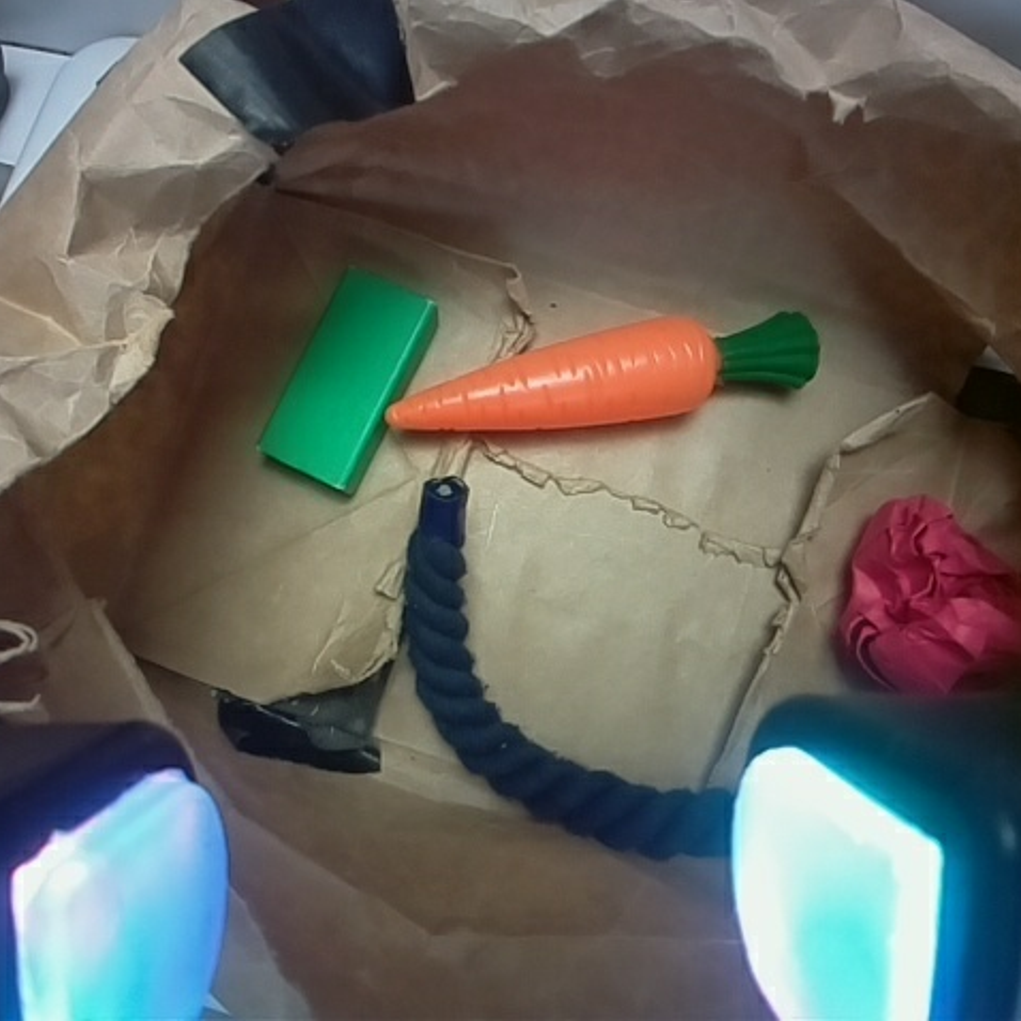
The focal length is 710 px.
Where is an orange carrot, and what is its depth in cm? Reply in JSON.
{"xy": [584, 377], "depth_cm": 19.6}
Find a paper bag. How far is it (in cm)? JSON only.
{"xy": [80, 317], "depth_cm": 12.0}
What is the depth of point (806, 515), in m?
0.211
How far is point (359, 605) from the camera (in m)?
0.212
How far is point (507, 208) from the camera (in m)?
0.221
